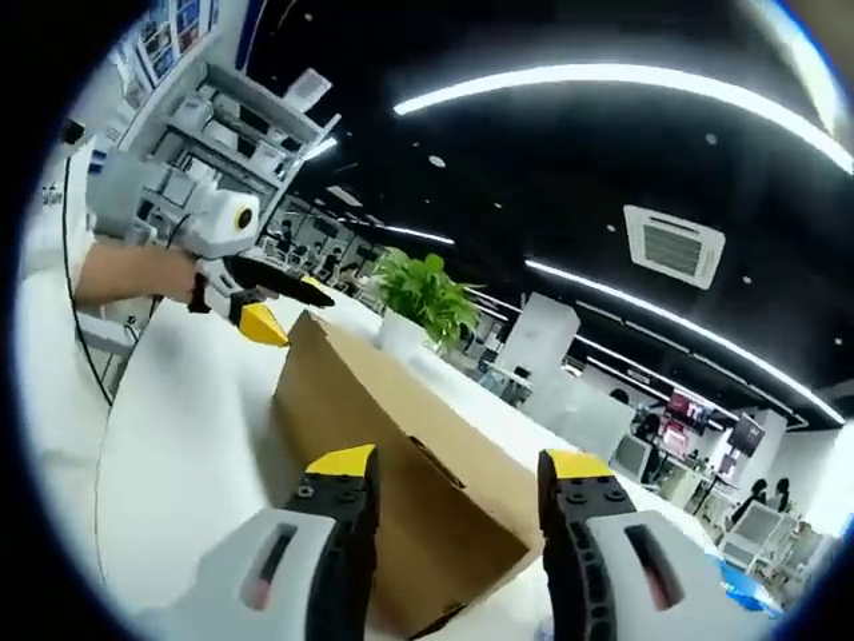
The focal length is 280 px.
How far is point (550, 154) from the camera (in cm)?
208.7
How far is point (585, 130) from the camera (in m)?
1.598
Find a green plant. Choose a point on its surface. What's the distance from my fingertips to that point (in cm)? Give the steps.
Where the fingertips would meet: pixel (473, 440), depth: about 12.8 cm
Green plant: pixel (416, 287), depth: about 78.2 cm
Ahead = object depth - fingertip depth = 78.2 - 12.8 = 65.4 cm
Right of the fingertips: about -10.4 cm
Down from the fingertips: about -16.1 cm
Total distance = sqrt(ahead^2 + right^2 + down^2) = sqrt(65.4^2 + (-10.4)^2 + (-16.1)^2) = 68.2 cm
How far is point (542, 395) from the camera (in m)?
1.175
